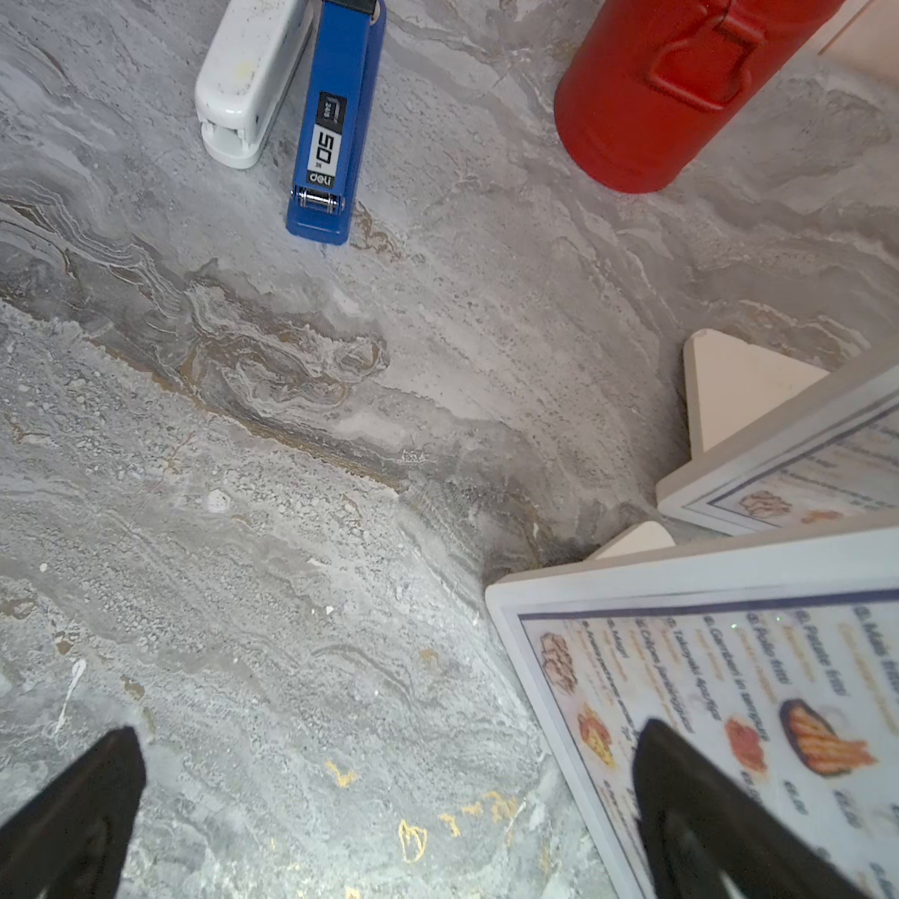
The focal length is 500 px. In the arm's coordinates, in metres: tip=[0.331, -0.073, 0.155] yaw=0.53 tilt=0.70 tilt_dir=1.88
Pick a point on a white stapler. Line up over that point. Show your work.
White stapler: at (250, 86)
Spot straight below the gripper: (330, 643)
Offset right in the picture ≈ -0.043 m
Offset up in the picture ≈ 0.234 m
Picture right, in the arm's axes = (cos(yaw), sin(yaw)) = (cos(0.53), sin(0.53)) = (0.863, 0.506)
Picture up, in the arm's axes = (-sin(yaw), cos(yaw)) = (-0.506, 0.863)
Move = offset right · picture right + offset up · picture up = -0.043 · (0.863, 0.506) + 0.234 · (-0.506, 0.863) = (-0.156, 0.180) m
Goal = tip + move = (0.331, -0.073) + (-0.156, 0.180) = (0.175, 0.107) m
Length of the move = √((-0.156)² + 0.180²) = 0.238 m
Lined up before the move (within 0.02 m)? 0.238 ≥ 0.02, so no
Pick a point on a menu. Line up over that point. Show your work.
Menu: at (885, 700)
Spot straight below the gripper: (330, 643)
Offset right in the picture ≈ 0.119 m
Offset up in the picture ≈ 0.001 m
Picture right, in the arm's axes = (cos(yaw), sin(yaw)) = (cos(0.53), sin(0.53)) = (0.863, 0.506)
Picture up, in the arm's axes = (-sin(yaw), cos(yaw)) = (-0.506, 0.863)
Move = offset right · picture right + offset up · picture up = 0.119 · (0.863, 0.506) + 0.001 · (-0.506, 0.863) = (0.102, 0.061) m
Goal = tip + move = (0.331, -0.073) + (0.102, 0.061) = (0.433, -0.012) m
Length of the move = √(0.102² + 0.061²) = 0.119 m
Lined up before the move (within 0.02 m)? 0.119 ≥ 0.02, so no
